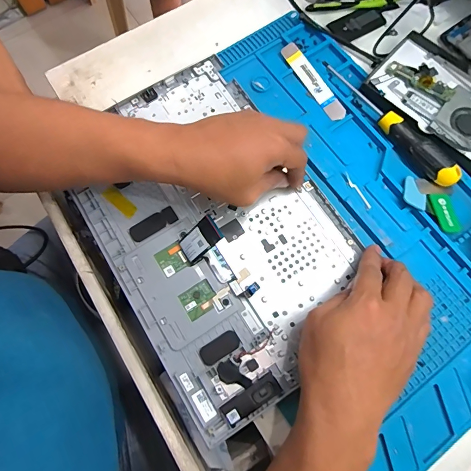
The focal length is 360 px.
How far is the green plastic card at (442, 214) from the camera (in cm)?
39.3
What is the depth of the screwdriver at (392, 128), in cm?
41.9
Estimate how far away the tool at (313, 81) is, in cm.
45.0
